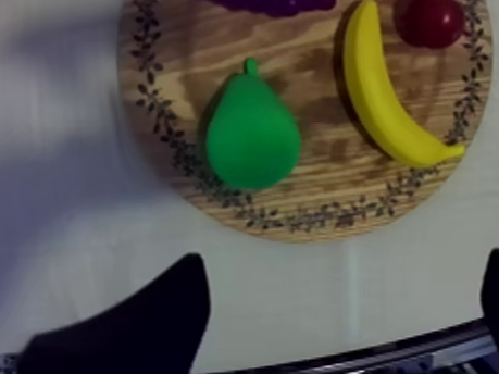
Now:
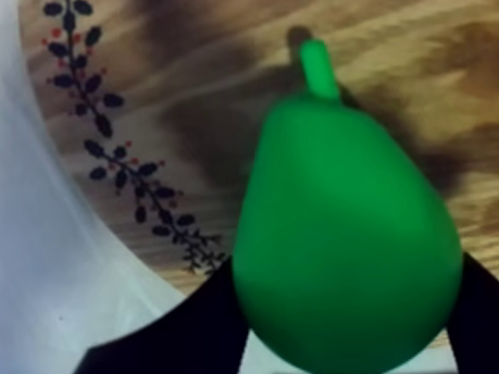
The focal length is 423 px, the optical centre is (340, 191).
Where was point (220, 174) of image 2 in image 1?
[200, 111]
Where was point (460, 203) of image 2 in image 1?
[316, 141]
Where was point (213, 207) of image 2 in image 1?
[193, 129]
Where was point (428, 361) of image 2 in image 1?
[306, 258]
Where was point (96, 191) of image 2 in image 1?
[134, 113]
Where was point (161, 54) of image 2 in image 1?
[185, 50]
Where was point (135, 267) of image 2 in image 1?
[138, 168]
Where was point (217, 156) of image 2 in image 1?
[201, 101]
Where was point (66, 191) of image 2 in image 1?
[113, 115]
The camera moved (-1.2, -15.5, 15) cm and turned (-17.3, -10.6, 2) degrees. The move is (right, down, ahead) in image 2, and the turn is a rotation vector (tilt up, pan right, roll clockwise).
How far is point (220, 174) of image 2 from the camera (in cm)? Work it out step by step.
Match in image 1: (200, 111)
Lens distortion: too large to triangulate
Depth by eye ~ 16.3 cm
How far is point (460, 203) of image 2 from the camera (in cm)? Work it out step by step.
Match in image 1: (316, 141)
Lens distortion: small
Without the rotation = (316, 141) rotated by (17.3, 10.6, -2) degrees = (392, 1)
Parallax in y = 1 - 203 = -202 px
Pixels from centre = 1 - 191 = -190 px
Depth = (focal length * move down - pixels from centre * move ahead) / parallax = (423 * (-15.5) - (-190) * 15) / (-202) = (-6556.5 - (-2850)) / (-202) = -3706.5 / (-202) = 18.3 cm
